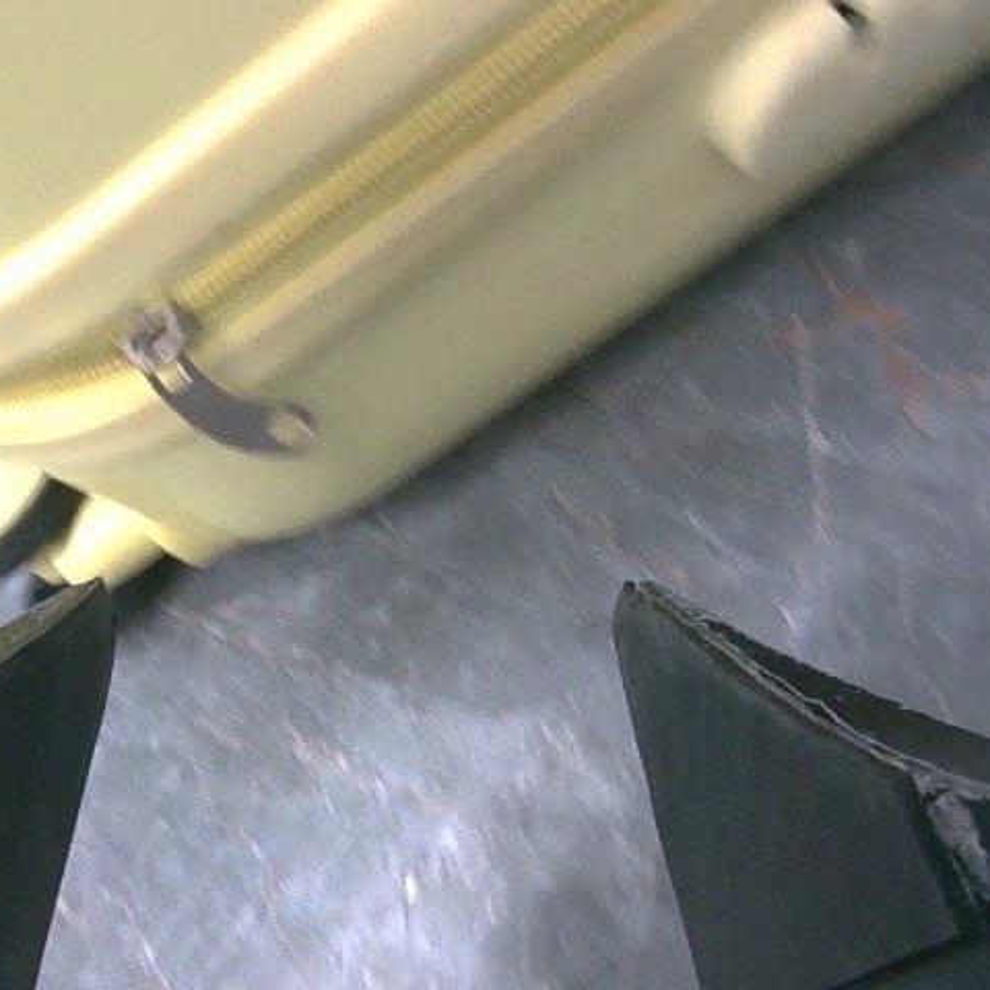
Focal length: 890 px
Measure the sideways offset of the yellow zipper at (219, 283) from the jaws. The left/right gap between the gripper fingers and the yellow zipper at (219, 283) measures 2.4cm to the left.
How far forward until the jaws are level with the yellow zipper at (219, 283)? In the gripper's forward direction, the gap from the tips to the yellow zipper at (219, 283) measures 3.9cm.
